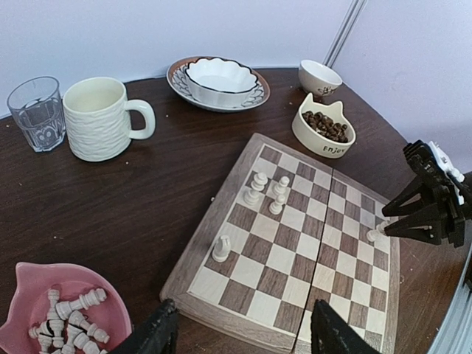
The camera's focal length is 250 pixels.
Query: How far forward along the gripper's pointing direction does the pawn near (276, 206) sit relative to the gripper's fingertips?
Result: ~20.5 centimeters
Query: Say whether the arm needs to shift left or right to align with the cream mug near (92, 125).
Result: left
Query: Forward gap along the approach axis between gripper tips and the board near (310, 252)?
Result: ~16.4 centimeters
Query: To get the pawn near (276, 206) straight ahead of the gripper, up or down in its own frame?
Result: down
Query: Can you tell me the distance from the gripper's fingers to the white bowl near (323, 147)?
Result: ~38.8 centimeters
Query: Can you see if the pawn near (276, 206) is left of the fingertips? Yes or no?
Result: no
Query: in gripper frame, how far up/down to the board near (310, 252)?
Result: down by 10.6 centimeters
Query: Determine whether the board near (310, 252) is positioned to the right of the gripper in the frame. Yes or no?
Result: yes
